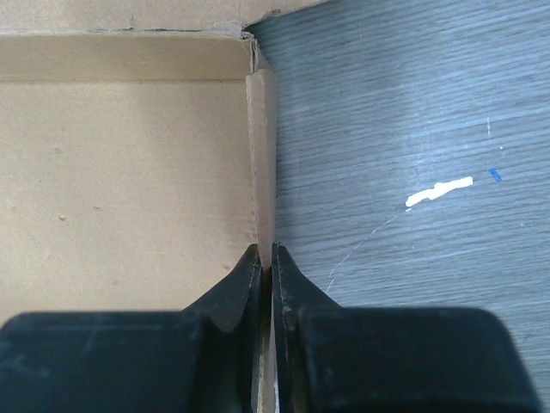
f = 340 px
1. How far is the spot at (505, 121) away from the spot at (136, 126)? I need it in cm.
roughly 17.0cm
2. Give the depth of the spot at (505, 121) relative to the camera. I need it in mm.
roughly 149mm
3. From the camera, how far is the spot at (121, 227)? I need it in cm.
roughly 18.1cm
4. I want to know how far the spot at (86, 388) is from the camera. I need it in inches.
roughly 1.2in
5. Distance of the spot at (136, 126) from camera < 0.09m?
nope
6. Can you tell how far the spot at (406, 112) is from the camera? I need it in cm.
roughly 15.2cm
